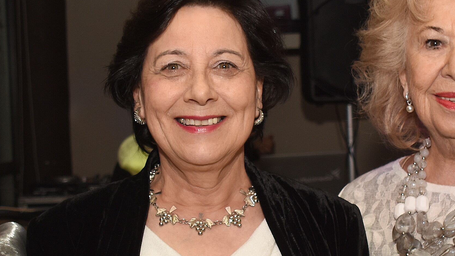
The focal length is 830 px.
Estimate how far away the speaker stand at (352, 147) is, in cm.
394.3
